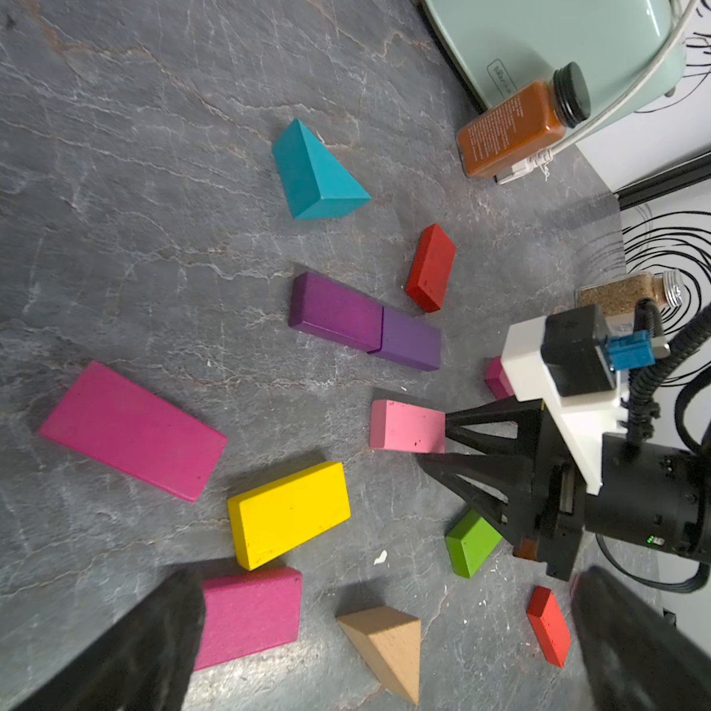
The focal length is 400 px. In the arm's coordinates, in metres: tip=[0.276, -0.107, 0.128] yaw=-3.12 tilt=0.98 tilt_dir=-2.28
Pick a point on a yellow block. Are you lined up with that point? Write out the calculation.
Yellow block: pixel (285, 512)
Going straight down, the gripper lands at: (194, 520)
Gap right in the image ≈ 0.038 m
Gap up in the image ≈ 0.000 m
Image right, in the arm's axes = (cos(yaw), sin(yaw)) = (cos(-3.12), sin(-3.12)) = (-1.000, -0.022)
Image up, in the arm's axes = (-sin(yaw), cos(yaw)) = (0.022, -1.000)
Move = gap right × image right + gap up × image up = 0.038 × (-1.000, -0.022) + 0.000 × (0.022, -1.000) = (-0.038, -0.001) m
Target = tip + move = (0.276, -0.107) + (-0.038, -0.001) = (0.238, -0.108) m
Length of the move = √((-0.038)² + (-0.001)²) = 0.038 m
Lined up (within 0.02 m)? 0.038 ≥ 0.02, so no
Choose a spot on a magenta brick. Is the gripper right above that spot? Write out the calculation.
Magenta brick: pixel (336, 314)
Going straight down, the gripper lands at: (194, 520)
Gap right in the image ≈ 0.065 m
Gap up in the image ≈ 0.101 m
Image right, in the arm's axes = (cos(yaw), sin(yaw)) = (cos(-3.12), sin(-3.12)) = (-1.000, -0.022)
Image up, in the arm's axes = (-sin(yaw), cos(yaw)) = (0.022, -1.000)
Move = gap right × image right + gap up × image up = 0.065 × (-1.000, -0.022) + 0.101 × (0.022, -1.000) = (-0.063, -0.102) m
Target = tip + move = (0.276, -0.107) + (-0.063, -0.102) = (0.213, -0.209) m
Length of the move = √((-0.063)² + (-0.102)²) = 0.120 m
Lined up (within 0.02 m)? 0.120 ≥ 0.02, so no
